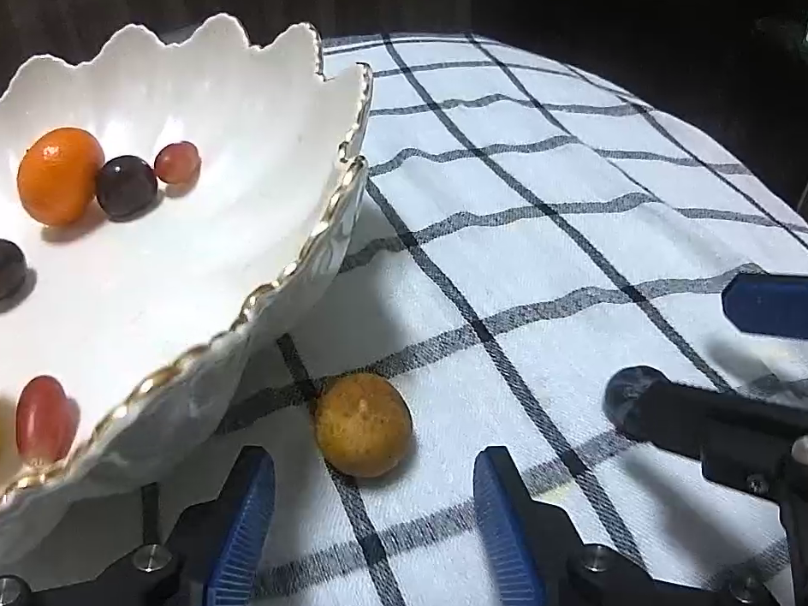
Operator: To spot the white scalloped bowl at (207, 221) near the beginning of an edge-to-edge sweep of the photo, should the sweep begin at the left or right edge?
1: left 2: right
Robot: 1
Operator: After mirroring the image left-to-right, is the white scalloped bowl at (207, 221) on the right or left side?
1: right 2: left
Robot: 1
